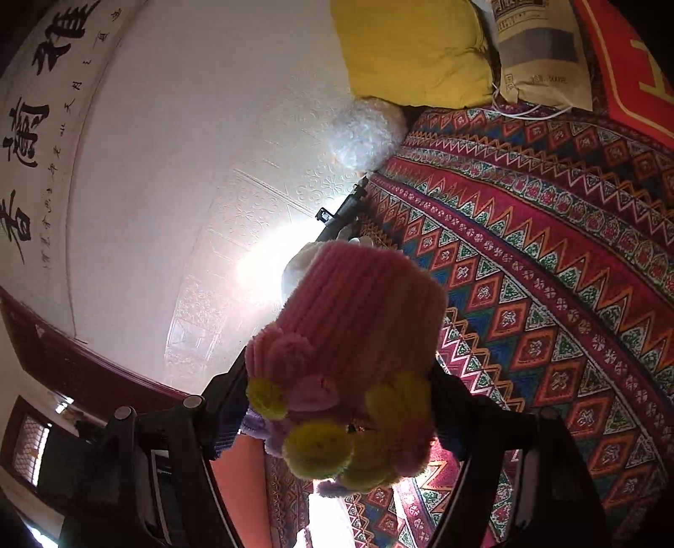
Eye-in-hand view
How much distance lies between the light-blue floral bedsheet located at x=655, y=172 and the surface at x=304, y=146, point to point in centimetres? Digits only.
Not in this picture
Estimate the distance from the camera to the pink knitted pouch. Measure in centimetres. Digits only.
8.8
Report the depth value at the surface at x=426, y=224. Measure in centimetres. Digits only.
33.1
